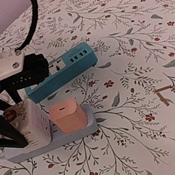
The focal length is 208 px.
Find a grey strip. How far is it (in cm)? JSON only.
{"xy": [91, 122], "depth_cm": 30.4}
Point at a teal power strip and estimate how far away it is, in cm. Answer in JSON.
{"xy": [61, 71], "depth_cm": 38.9}
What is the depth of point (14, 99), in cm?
29.3
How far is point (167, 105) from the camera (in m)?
0.31
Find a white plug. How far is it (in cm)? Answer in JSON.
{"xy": [29, 122], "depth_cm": 26.5}
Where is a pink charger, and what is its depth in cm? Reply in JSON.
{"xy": [67, 115], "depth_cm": 27.3}
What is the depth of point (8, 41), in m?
0.62
